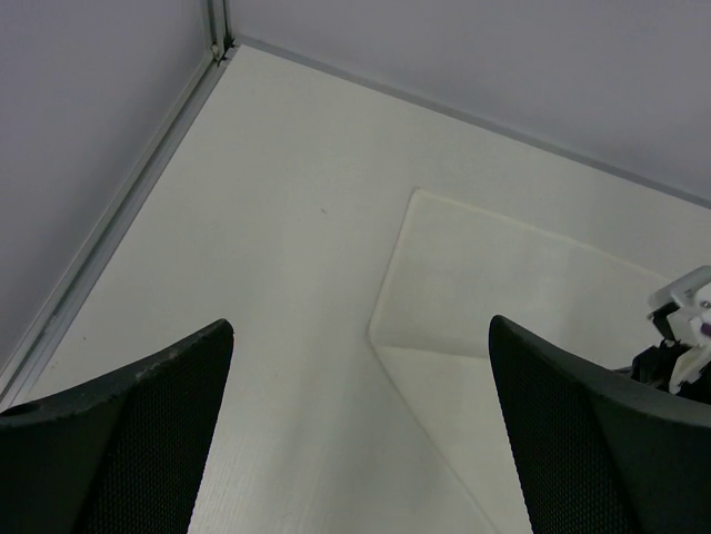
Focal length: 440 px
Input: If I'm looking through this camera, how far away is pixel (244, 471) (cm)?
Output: 40.3 centimeters
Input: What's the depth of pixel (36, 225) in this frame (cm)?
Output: 41.9 centimeters
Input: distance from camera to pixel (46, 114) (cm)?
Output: 39.0 centimeters
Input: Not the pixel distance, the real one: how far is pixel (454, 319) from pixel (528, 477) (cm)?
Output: 39.8 centimeters
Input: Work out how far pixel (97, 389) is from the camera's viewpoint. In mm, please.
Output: 87 millimeters
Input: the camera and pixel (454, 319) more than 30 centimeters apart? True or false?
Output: true
